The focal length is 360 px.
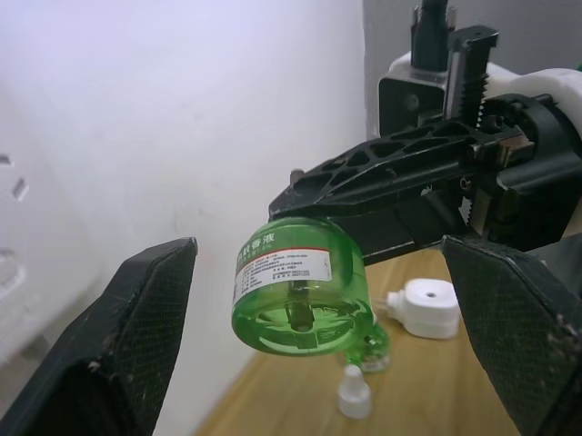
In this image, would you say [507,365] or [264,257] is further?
[264,257]

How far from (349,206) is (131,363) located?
75 mm

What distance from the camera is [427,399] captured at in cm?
34.1

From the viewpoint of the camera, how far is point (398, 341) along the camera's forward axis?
41.5 cm

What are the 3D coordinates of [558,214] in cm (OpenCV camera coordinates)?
(8.9, 0.0, 11.6)

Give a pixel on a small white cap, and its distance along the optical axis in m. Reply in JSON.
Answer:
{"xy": [354, 396], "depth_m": 0.335}

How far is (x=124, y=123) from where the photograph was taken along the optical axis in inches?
11.66

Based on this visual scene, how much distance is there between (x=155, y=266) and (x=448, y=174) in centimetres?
9.2

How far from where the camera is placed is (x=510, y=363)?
72 millimetres

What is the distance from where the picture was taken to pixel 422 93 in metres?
0.145

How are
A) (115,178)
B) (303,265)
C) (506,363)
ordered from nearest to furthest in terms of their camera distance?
(506,363)
(303,265)
(115,178)

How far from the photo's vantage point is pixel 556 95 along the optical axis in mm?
120

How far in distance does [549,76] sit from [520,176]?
0.046 m

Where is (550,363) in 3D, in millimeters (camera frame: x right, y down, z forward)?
(46, 26, 61)

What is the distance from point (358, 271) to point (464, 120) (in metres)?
0.067

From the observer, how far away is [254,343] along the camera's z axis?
0.372ft

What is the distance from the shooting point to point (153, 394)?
69 millimetres

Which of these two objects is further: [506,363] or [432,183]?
[432,183]
